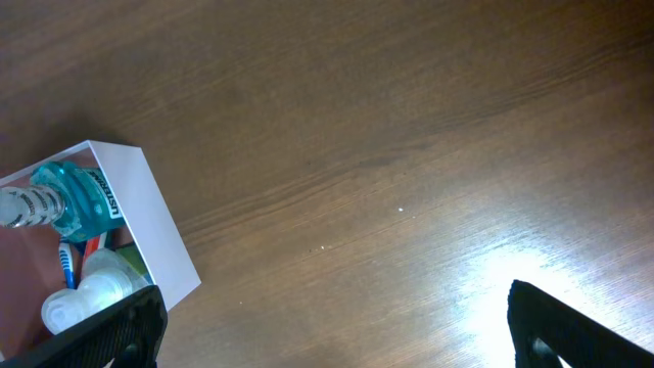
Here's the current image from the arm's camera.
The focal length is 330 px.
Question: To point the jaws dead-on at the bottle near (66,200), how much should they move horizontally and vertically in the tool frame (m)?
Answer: 0.225m left; 0.061m down.

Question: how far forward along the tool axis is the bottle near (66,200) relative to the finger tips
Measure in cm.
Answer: 18.0cm.

